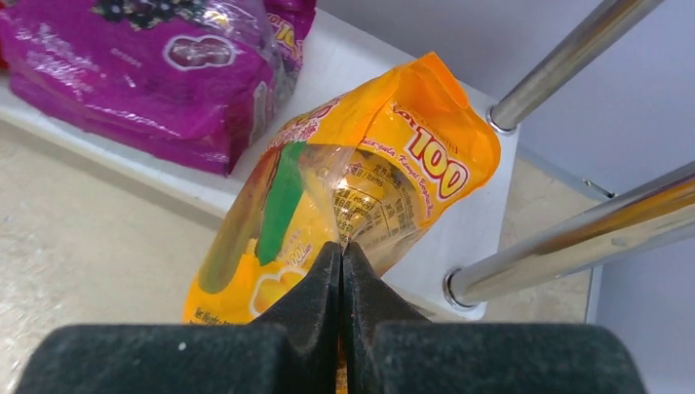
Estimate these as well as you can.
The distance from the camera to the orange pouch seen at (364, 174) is 14.6cm.
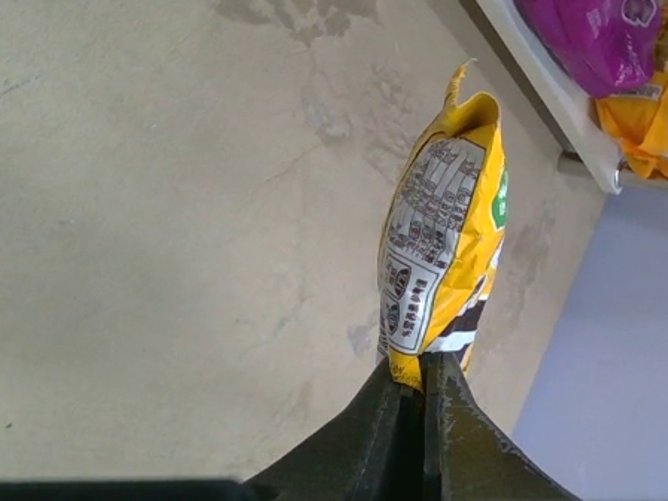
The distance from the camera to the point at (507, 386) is 69.5cm.
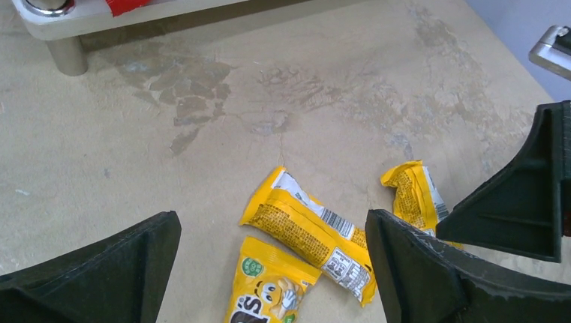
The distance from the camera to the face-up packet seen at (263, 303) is 22.4cm.
